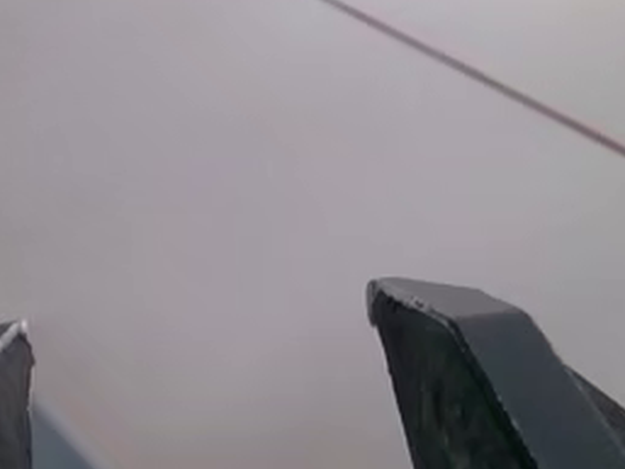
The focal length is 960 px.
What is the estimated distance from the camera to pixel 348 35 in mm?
342

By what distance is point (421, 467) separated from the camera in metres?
0.09

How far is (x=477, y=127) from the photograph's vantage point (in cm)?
30.6

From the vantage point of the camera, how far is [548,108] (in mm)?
315
